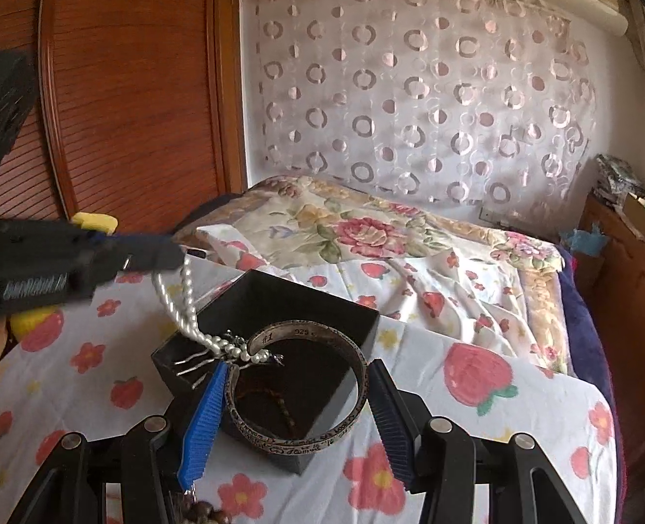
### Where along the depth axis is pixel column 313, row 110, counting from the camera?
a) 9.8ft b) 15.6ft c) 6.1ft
c) 6.1ft

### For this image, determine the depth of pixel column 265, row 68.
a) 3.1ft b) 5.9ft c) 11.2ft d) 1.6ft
b) 5.9ft

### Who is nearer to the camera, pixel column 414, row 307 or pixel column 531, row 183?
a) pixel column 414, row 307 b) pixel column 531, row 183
a) pixel column 414, row 307

